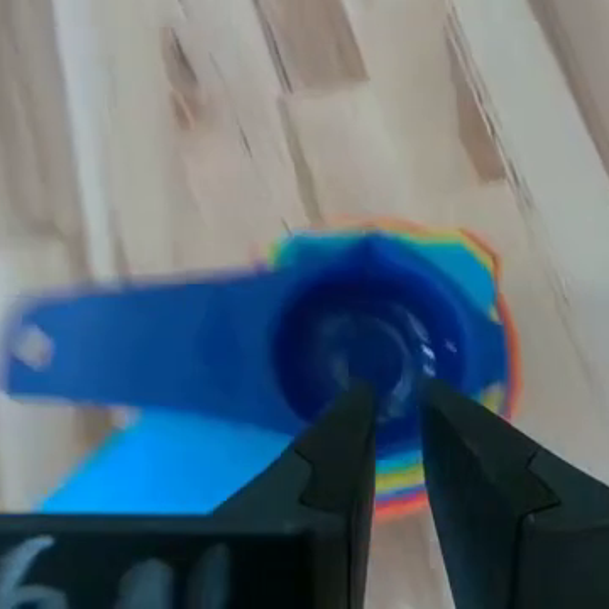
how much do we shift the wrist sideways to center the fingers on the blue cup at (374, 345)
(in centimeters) Left by 0.4 cm
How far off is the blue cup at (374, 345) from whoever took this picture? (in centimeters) 14.4 cm
